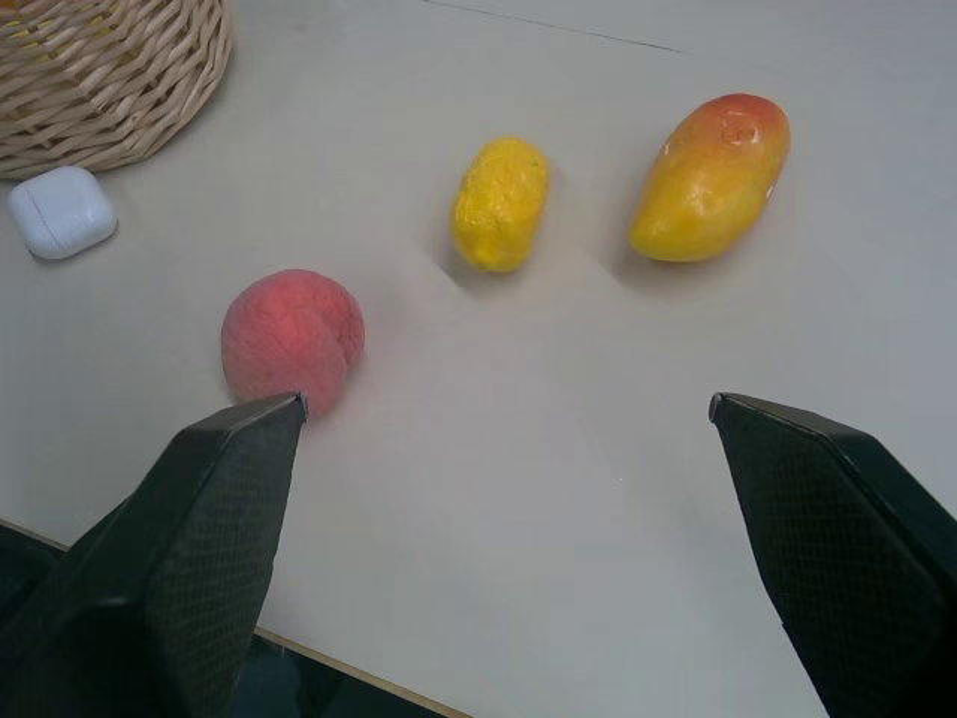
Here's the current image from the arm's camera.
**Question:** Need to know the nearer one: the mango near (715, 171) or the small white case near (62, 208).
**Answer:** The mango

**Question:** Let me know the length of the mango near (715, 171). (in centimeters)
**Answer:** 9.1 cm

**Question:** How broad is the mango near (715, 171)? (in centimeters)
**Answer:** 5.5 cm

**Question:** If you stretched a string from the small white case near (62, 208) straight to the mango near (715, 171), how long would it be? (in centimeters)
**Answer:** 33.6 cm

